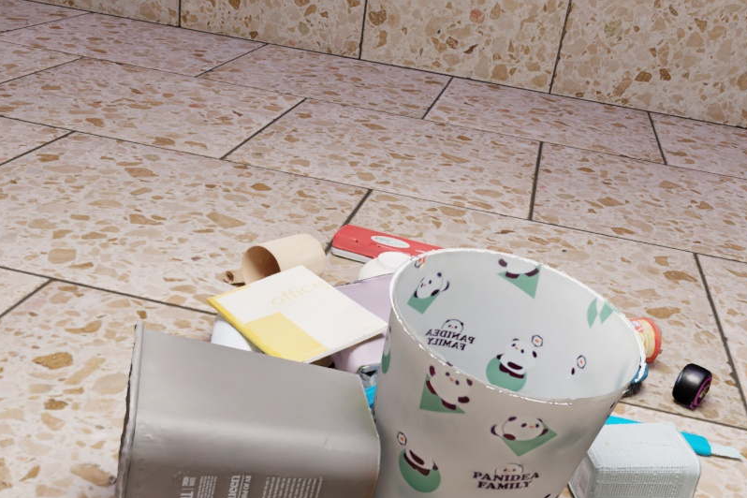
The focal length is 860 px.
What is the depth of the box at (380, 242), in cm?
146.3
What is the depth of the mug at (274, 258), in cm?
131.1
